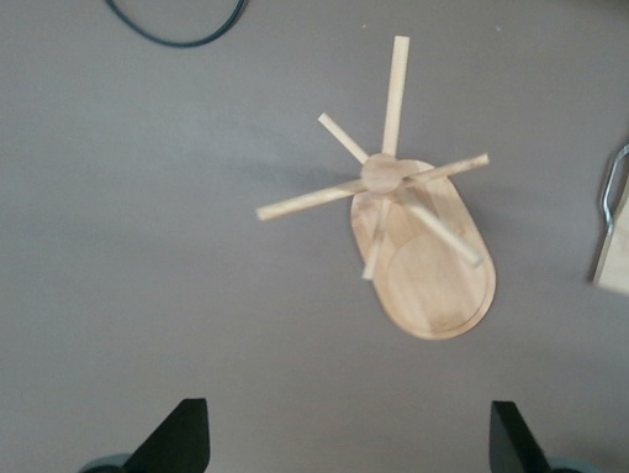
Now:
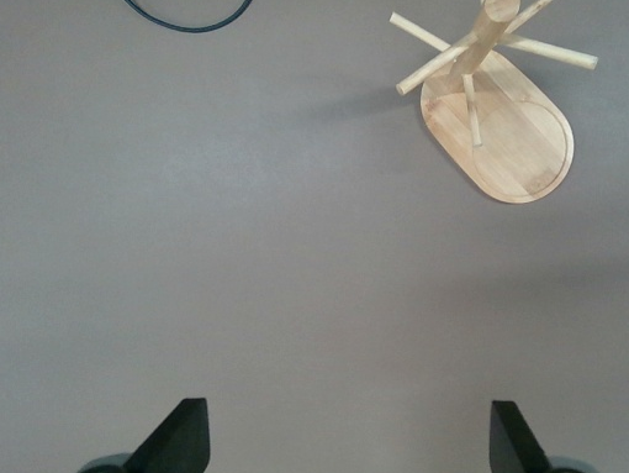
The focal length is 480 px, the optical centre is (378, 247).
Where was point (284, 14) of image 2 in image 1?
[251, 59]
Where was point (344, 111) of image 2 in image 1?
[276, 177]
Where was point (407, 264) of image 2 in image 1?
[285, 353]
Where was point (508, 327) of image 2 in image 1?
[365, 456]
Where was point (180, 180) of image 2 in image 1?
[89, 183]
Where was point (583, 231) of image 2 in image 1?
[474, 387]
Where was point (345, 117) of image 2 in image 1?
[275, 184]
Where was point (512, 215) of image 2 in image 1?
[408, 344]
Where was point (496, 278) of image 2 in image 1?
[370, 401]
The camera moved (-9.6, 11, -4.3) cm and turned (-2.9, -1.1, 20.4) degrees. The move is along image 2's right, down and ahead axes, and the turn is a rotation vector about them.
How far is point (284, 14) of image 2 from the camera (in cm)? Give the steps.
Match in image 1: (251, 59)
Lens distortion: small
With the camera's turn undone = (251, 59) rotated by (2.9, 1.1, -20.4) degrees = (196, 88)
Parallax in x = 196 - 284 = -88 px
Pixels from centre = 196 - 378 = -182 px
Depth = (focal length × move right - pixels from centre × move ahead) / parallax = (480 × (-9.6) - (-182) × (-4.3)) / (-88) = (-4608 - 782.6) / (-88) = -5390.6 / (-88) = 61.3 cm
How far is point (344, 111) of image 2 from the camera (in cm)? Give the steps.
Match in image 1: (276, 177)
Lens distortion: small
With the camera's turn undone = (276, 177) rotated by (2.9, 1.1, -20.4) degrees = (262, 191)
Parallax in x = 262 - 344 = -82 px
Pixels from centre = 262 - 378 = -116 px
Depth = (focal length × move right - pixels from centre × move ahead) / parallax = (480 × (-9.6) - (-116) × (-4.3)) / (-82) = (-4608 - 498.8) / (-82) = -5106.8 / (-82) = 62.3 cm
